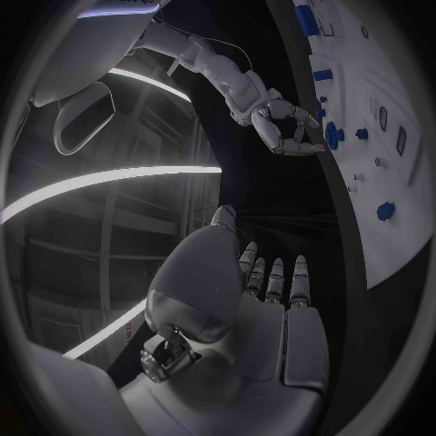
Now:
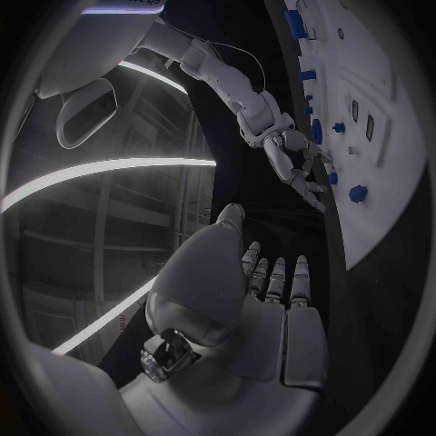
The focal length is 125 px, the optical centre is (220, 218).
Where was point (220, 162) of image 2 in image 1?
[225, 168]
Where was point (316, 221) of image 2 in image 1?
[326, 226]
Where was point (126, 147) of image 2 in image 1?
[131, 156]
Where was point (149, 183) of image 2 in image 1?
[154, 192]
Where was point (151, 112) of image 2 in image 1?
[155, 120]
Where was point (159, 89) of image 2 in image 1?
[162, 98]
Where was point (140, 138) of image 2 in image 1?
[145, 147]
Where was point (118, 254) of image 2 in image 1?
[124, 263]
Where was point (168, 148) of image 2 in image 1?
[173, 156]
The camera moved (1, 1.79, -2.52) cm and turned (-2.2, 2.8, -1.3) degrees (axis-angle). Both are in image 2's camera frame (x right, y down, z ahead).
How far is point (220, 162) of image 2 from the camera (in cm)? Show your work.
Match in image 1: (225, 168)
Lens distortion: too large to triangulate
Depth by eye ≈ 149.7 cm
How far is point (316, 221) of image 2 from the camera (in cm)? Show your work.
Match in image 1: (326, 226)
Lens distortion: too large to triangulate
Depth by eye ≈ 70.4 cm
